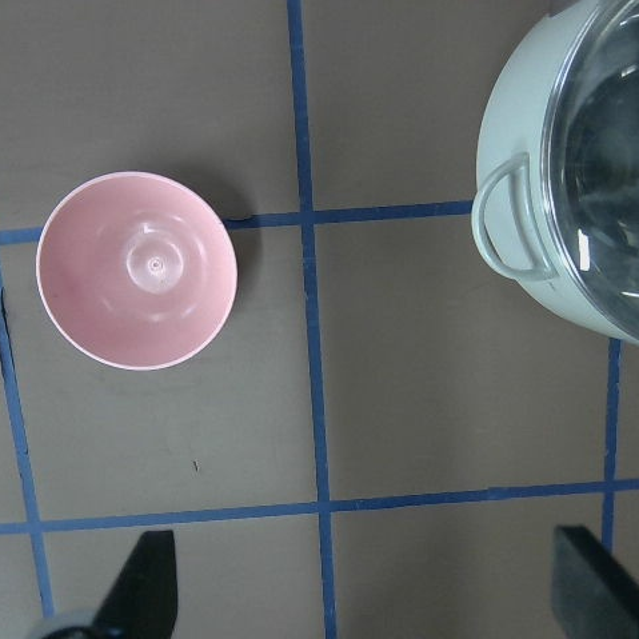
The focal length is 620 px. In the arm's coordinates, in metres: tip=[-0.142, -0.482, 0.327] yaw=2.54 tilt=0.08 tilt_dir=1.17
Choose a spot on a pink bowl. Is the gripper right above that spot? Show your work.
Pink bowl: pixel (135, 258)
Going straight down, the gripper lands at: (320, 317)
Error right in the picture ~ -0.139 m
Error up in the picture ~ 0.048 m
Picture right, in the arm's axes = (cos(yaw), sin(yaw)) = (cos(2.54), sin(2.54)) = (-0.824, 0.566)
Picture up, in the arm's axes = (-sin(yaw), cos(yaw)) = (-0.566, -0.824)
Move = error right * picture right + error up * picture up = -0.139 * (-0.824, 0.566) + 0.048 * (-0.566, -0.824) = (0.087, -0.118) m
New position = tip + move = (-0.142, -0.482) + (0.087, -0.118) = (-0.055, -0.600) m
Distance to move = sqrt(0.087**2 + (-0.118)**2) = 0.147 m
Lined up (within 0.02 m)? 0.147 >= 0.02, so no
